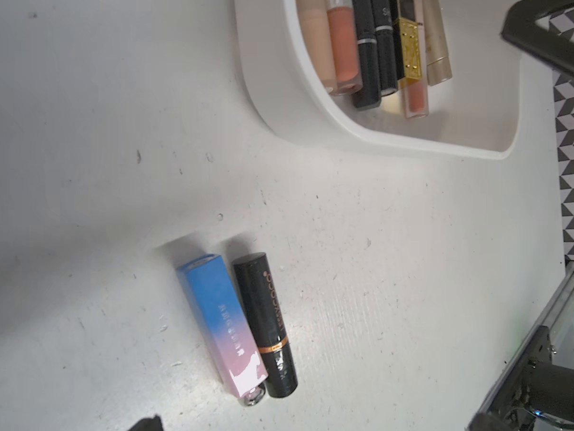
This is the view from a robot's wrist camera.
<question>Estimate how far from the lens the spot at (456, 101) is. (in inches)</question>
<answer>12.5 in</answer>
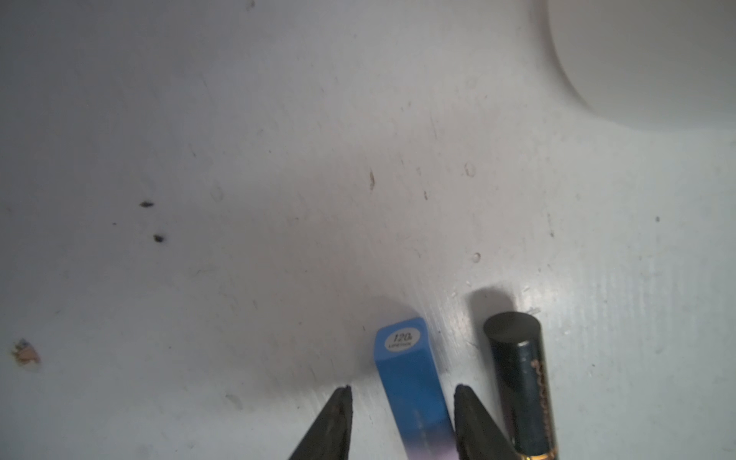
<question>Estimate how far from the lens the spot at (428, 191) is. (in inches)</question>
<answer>3.6 in</answer>
